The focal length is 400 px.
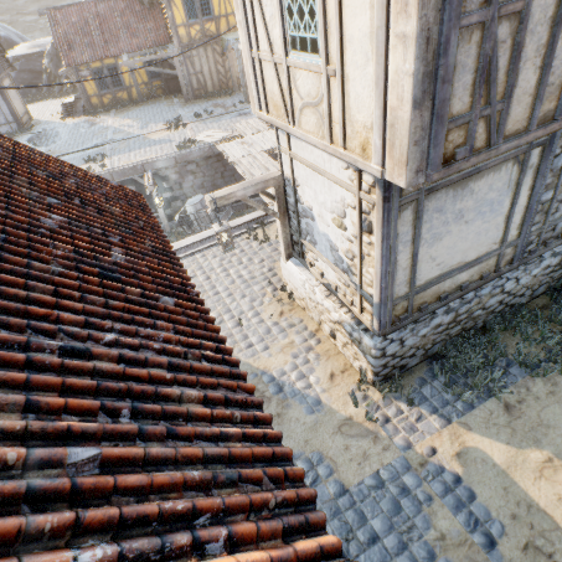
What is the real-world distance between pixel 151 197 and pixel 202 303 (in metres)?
14.7

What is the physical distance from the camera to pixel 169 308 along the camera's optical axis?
425 centimetres

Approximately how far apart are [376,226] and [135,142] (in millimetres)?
17748

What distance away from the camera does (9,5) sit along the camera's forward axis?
196 ft

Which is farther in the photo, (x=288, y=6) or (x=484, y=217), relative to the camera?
(x=484, y=217)

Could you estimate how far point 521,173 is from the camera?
6.12 meters

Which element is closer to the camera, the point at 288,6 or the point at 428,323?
the point at 288,6

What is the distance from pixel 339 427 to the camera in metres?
6.66

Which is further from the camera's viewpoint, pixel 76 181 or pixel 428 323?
pixel 428 323

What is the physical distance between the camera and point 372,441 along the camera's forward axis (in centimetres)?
642

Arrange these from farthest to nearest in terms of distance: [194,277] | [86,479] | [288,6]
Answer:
1. [194,277]
2. [288,6]
3. [86,479]

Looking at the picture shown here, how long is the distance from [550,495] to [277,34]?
7.27 metres

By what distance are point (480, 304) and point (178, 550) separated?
265 inches

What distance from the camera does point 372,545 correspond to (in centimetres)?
535

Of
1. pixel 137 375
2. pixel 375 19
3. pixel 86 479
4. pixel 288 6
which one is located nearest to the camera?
pixel 86 479

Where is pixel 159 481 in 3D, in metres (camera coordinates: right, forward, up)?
(-0.73, 2.35, -1.20)

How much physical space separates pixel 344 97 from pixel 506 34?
5.38 ft

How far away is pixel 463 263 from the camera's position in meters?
6.75

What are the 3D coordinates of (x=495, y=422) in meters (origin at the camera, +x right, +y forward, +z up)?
(3.34, 6.43, -2.21)

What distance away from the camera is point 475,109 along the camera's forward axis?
4.14m

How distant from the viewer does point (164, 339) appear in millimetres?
3709

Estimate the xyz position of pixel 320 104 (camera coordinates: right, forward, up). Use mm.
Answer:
(503, 5166, 2300)

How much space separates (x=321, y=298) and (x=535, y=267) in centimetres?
400
